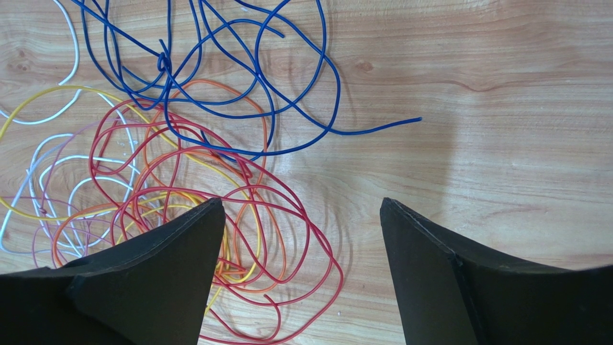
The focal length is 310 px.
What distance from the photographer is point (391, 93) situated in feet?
0.562

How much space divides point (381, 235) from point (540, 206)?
8.4cm

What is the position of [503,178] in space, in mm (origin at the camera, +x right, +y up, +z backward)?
(106, -4, -162)

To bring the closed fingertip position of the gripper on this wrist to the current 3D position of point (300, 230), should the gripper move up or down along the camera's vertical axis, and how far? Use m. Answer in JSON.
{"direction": "down", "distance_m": 0.022}

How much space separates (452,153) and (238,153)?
0.128 m

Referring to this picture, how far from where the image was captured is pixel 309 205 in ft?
0.652

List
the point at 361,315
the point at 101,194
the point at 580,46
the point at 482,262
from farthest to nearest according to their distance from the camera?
the point at 101,194 → the point at 361,315 → the point at 580,46 → the point at 482,262

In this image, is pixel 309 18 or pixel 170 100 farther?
pixel 170 100

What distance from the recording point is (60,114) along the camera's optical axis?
0.249 m

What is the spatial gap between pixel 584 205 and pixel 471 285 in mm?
135

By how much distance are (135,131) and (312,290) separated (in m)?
0.173

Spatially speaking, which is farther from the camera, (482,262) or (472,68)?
(472,68)

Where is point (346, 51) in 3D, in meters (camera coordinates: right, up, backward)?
(0.025, 0.068, -0.174)

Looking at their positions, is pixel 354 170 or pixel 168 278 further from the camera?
pixel 354 170

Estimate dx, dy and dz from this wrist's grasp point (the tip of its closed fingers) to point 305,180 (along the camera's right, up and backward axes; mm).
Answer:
(2, 11, -47)

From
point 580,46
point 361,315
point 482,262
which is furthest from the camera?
point 361,315

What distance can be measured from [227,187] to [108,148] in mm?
107

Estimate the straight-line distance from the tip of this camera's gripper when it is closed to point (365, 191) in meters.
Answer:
0.053

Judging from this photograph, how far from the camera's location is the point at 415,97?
0.168 meters

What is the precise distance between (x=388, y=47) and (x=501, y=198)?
0.102 meters

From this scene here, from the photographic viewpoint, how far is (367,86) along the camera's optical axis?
0.174 metres

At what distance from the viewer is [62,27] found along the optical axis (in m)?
0.232

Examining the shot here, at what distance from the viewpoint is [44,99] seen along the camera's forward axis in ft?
0.824

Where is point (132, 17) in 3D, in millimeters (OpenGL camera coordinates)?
(-118, 107, -212)

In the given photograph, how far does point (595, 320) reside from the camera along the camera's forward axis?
0.043m

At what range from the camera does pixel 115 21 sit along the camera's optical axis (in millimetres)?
217

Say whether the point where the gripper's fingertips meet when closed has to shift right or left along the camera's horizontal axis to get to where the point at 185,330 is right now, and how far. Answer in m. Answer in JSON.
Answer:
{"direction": "left", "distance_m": 0.038}
